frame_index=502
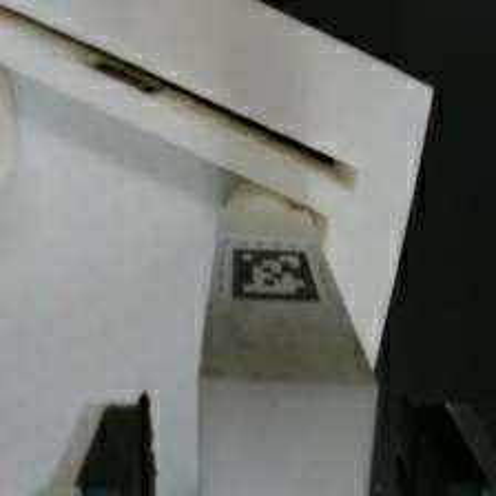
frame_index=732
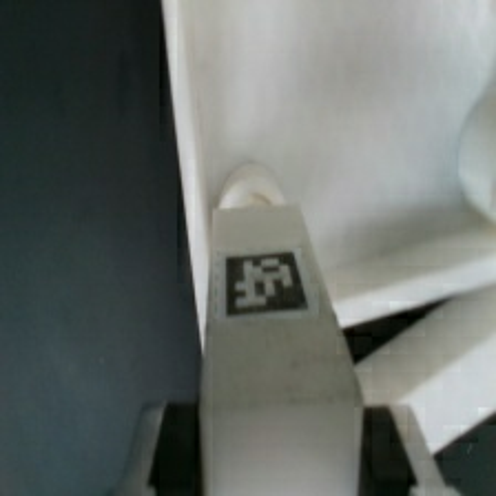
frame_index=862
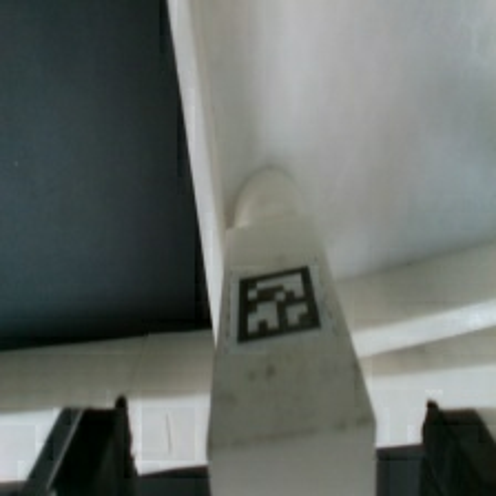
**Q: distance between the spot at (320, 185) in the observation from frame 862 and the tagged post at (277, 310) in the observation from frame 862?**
Around 7.3 cm.

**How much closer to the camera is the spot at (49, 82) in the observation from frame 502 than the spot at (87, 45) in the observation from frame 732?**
4.2 cm.

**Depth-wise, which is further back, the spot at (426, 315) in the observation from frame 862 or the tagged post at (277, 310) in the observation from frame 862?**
The spot at (426, 315) in the observation from frame 862.

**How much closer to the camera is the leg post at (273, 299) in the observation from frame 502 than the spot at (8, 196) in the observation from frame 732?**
8.3 cm.

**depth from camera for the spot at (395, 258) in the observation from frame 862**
Around 15.8 cm.

